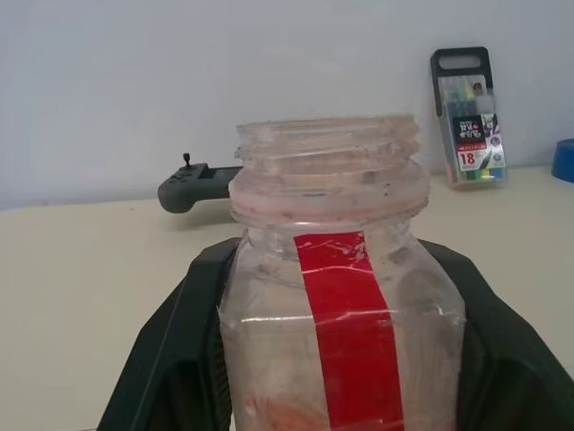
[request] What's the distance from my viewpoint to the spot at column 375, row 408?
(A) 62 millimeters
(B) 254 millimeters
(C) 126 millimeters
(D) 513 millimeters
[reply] (A) 62 millimeters
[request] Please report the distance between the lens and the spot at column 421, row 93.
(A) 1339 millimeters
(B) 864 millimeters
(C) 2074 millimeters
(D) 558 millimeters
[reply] (D) 558 millimeters
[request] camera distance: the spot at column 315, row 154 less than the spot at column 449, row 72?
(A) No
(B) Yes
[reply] (B) Yes
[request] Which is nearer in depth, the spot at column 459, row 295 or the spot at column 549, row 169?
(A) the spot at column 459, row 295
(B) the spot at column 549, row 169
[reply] (A) the spot at column 459, row 295
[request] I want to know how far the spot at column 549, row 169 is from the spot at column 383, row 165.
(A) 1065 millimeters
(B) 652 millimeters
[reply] (B) 652 millimeters
